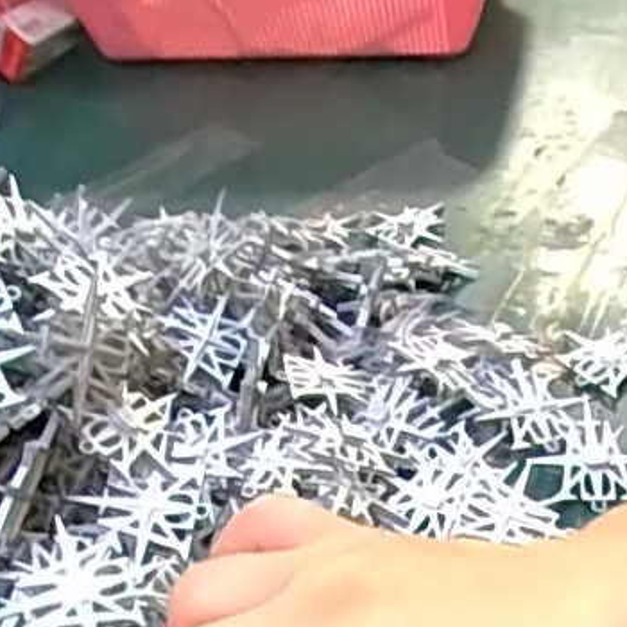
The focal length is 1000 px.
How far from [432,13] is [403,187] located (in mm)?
127

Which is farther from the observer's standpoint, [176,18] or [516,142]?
[176,18]

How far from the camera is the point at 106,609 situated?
26.7 cm

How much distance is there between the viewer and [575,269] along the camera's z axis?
418 millimetres

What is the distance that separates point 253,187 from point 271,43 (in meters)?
0.14

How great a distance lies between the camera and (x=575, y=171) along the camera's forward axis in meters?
0.47

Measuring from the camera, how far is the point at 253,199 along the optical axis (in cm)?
49.3

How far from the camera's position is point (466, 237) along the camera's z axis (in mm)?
451

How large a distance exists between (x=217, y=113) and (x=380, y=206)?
14.4 centimetres

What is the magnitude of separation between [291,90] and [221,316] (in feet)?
0.89

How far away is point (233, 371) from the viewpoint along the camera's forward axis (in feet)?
1.13

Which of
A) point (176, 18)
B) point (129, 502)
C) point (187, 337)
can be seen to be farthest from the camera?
point (176, 18)

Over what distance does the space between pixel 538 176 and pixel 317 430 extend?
0.22 metres

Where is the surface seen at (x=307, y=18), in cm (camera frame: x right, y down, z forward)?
(-0.3, -17.0, 58.0)

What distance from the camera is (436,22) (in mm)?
563

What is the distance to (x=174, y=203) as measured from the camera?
1.672 feet

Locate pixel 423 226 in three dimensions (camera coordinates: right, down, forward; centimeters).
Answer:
(5.0, -4.0, 45.7)

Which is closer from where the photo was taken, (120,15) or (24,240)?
(24,240)

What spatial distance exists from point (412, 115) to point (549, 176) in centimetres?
11.6

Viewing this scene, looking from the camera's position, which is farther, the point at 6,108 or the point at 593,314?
the point at 6,108

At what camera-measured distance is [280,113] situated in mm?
561

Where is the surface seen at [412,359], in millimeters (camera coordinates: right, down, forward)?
(35, 16, 356)

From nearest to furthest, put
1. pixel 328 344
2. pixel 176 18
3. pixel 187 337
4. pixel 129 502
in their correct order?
pixel 129 502, pixel 187 337, pixel 328 344, pixel 176 18
